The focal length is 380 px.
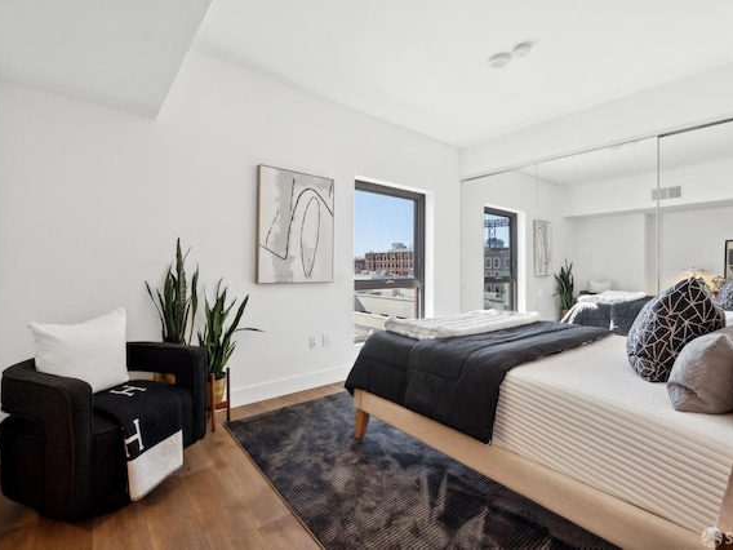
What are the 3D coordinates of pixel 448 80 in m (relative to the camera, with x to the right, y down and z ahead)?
(0.65, -1.54, 2.96)

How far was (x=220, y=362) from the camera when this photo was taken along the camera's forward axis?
2.52m

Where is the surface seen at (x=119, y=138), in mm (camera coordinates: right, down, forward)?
(-1553, -858, 2412)

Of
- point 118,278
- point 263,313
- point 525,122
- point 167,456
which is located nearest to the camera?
point 167,456

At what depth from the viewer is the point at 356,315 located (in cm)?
370

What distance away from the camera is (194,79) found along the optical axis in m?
2.66

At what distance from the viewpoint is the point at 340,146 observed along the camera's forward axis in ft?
11.2

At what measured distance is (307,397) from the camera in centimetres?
306

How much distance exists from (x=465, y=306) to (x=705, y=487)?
3.37 metres

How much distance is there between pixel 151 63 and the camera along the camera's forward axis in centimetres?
194

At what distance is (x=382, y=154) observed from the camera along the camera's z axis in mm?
3747

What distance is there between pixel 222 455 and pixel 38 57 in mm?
2241

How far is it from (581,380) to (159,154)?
2.77m

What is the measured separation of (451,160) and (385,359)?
304 centimetres

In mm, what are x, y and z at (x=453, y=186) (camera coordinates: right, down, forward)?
(1033, -1041, 4409)

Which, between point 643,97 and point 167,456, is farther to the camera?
point 643,97

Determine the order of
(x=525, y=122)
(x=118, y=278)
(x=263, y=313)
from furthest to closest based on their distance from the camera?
(x=525, y=122) > (x=263, y=313) > (x=118, y=278)

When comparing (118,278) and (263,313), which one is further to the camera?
(263,313)

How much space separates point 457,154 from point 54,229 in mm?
3860

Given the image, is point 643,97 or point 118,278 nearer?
point 118,278

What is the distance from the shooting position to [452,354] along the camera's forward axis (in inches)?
71.4

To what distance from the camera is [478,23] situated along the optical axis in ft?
7.46

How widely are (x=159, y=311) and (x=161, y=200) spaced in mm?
742
